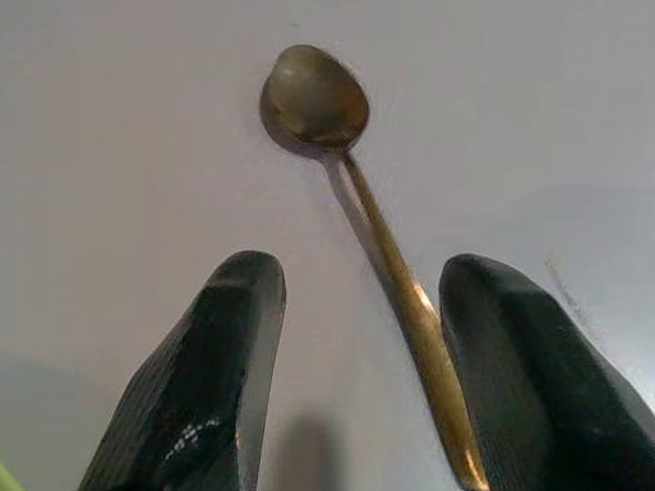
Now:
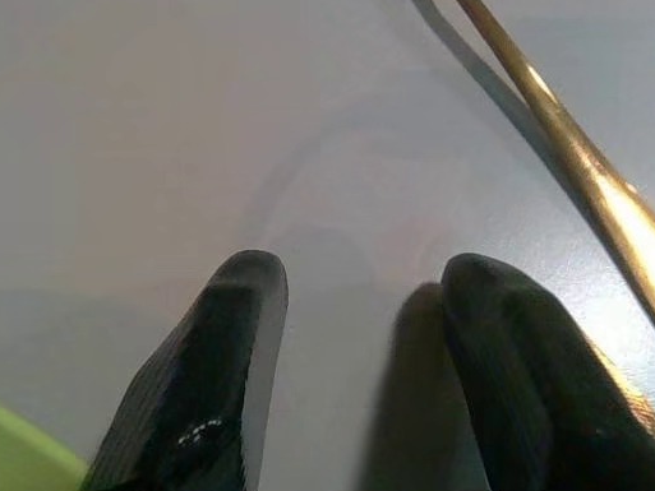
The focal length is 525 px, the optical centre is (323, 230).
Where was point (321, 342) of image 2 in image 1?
hidden
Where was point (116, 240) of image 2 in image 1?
[90, 318]
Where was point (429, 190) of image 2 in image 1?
[307, 310]
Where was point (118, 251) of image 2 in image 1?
[89, 326]
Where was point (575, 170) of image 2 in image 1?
[407, 308]
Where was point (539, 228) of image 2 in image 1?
[375, 346]
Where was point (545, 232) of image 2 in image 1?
[379, 349]
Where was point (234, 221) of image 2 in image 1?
[171, 315]
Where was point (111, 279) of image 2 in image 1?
[80, 344]
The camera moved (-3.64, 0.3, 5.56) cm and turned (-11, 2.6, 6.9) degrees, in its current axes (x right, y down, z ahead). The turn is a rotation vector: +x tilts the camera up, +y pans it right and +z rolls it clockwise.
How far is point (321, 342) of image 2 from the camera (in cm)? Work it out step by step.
In image 1: hidden, so can't triangulate
Depth by eye ≈ 10.5 cm
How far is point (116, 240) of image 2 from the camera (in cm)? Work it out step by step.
In image 1: (90, 318)
Lens distortion: small
Corrected for the turn = (90, 318) rotated by (11, -2.6, -6.9) degrees = (72, 246)
Shift in x = 72 - 116 = -44 px
Pixels from centre = 72 - 323 = -251 px
Depth = (focal length × move right - pixels from centre × move ahead) / shift = (525 × (-3.64) - (-251) × 5.56) / (-44) = (-1911 - (-1395.56)) / (-44) = -515.44 / (-44) = 11.7 cm
